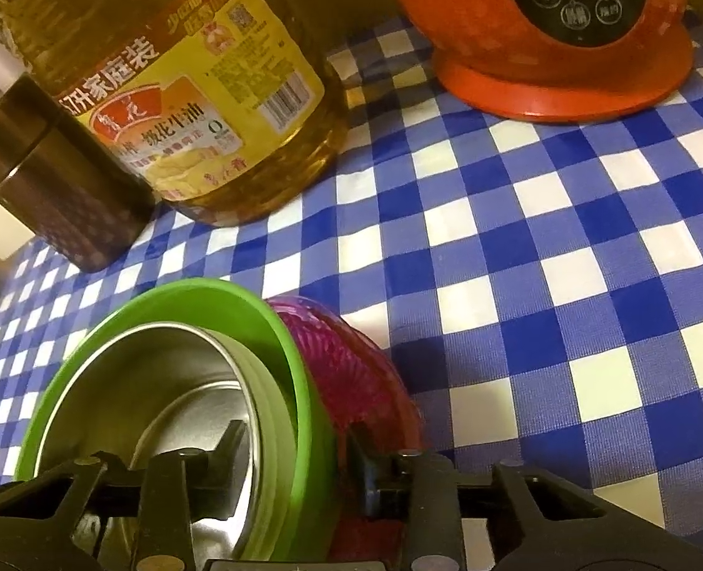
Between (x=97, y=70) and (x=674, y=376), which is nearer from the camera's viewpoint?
(x=674, y=376)

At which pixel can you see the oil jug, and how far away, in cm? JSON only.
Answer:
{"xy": [172, 75], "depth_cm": 23.3}

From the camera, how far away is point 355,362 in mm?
158

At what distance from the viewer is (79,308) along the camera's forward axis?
0.39 metres

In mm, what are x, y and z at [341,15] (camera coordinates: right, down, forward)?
(-3, -258, 395)

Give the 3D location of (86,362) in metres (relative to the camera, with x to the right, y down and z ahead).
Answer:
(-0.094, 0.027, 0.146)

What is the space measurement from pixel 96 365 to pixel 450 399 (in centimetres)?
14.6

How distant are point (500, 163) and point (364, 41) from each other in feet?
0.74

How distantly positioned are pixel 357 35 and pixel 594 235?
12.48 inches

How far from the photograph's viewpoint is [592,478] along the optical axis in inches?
5.99

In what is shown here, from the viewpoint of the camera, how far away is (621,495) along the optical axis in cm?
14.3

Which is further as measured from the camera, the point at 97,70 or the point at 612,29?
the point at 97,70

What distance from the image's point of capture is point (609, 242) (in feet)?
0.67

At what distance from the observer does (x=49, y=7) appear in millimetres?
185

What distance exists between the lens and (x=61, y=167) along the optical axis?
34.4 cm

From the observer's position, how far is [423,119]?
0.31m

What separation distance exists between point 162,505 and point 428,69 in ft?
1.19

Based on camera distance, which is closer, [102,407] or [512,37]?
[102,407]
